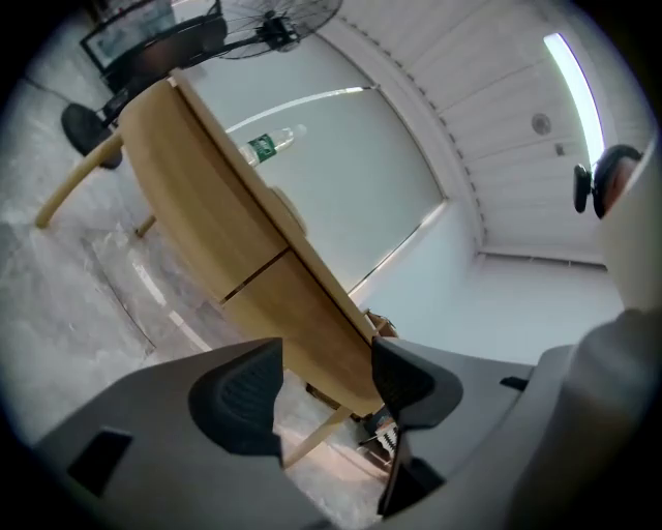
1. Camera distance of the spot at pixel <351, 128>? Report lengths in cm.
About 140.1 cm from the camera.
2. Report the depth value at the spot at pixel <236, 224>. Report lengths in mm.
Around 172 mm.
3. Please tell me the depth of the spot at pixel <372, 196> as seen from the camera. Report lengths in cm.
Roughly 154.8 cm from the viewpoint.
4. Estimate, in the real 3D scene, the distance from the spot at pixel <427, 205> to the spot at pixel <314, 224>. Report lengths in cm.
About 159.9 cm.
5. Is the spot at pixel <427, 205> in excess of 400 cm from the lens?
No.
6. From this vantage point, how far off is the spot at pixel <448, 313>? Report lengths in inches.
Maybe 70.6 in.
